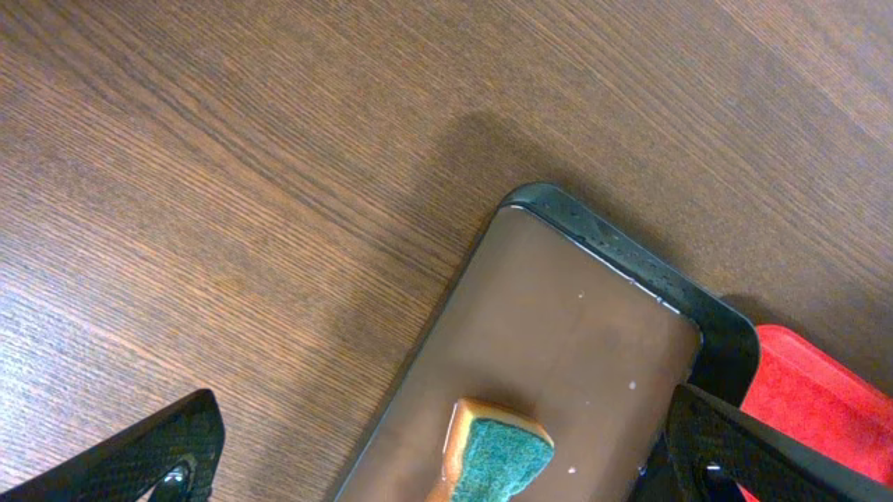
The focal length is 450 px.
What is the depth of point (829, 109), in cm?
33.5
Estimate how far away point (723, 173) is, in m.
0.311
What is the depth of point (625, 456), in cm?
28.8
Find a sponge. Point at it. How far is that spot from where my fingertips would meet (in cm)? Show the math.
Where the fingertips would meet: at (443, 412), depth ≈ 9.5 cm
Sponge: at (496, 453), depth ≈ 24.0 cm
Forward = object depth - fingertip depth = 24.0 - 9.5 = 14.5 cm
Right of the fingertips ≈ 2.6 cm
Down from the fingertips ≈ 7.3 cm
Total distance = sqrt(forward^2 + right^2 + down^2) = sqrt(14.5^2 + 2.6^2 + 7.3^2) = 16.4 cm
